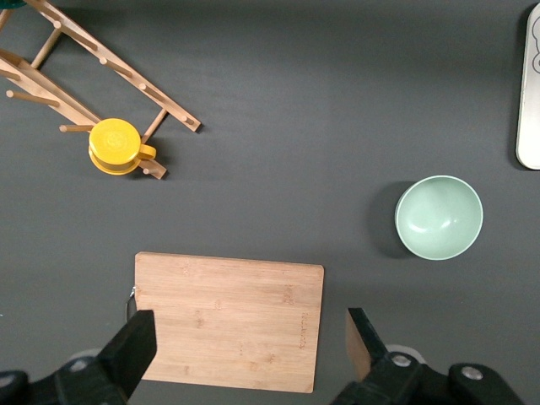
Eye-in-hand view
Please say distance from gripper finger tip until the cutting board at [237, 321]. 44.6 centimeters.
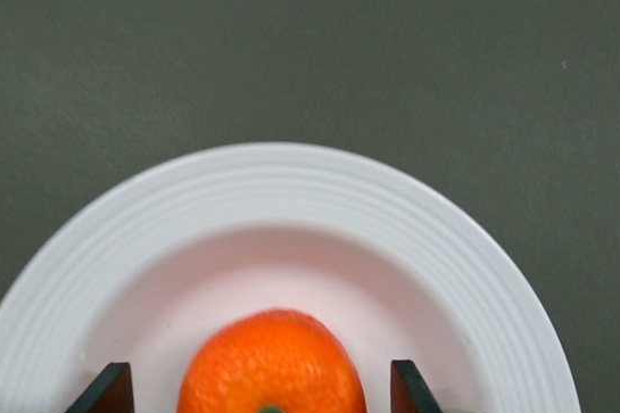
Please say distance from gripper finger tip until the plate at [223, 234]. 6.1 centimeters.
